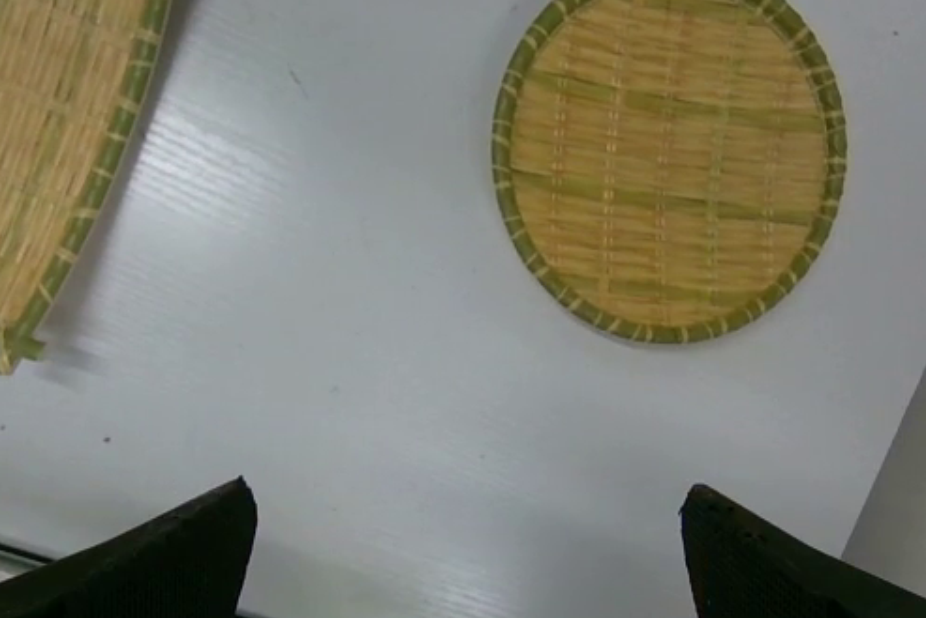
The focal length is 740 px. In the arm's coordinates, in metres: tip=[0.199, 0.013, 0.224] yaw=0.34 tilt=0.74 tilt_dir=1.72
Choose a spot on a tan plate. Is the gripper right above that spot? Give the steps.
Tan plate: at (669, 134)
Going straight down, the gripper lands at: (409, 374)
Error right in the image ≈ 0.126 m
Error up in the image ≈ 0.116 m
Image right, in the arm's axes = (cos(yaw), sin(yaw)) = (cos(0.34), sin(0.34)) = (0.943, 0.333)
Image up, in the arm's axes = (-sin(yaw), cos(yaw)) = (-0.333, 0.943)
Move = error right × image right + error up × image up = 0.126 × (0.943, 0.333) + 0.116 × (-0.333, 0.943) = (0.080, 0.151) m
Goal = tip + move = (0.199, 0.013) + (0.080, 0.151) = (0.279, 0.164) m
Distance to move = √(0.080² + 0.151²) = 0.171 m
Lined up (within 0.02 m)? 0.171 ≥ 0.02, so no
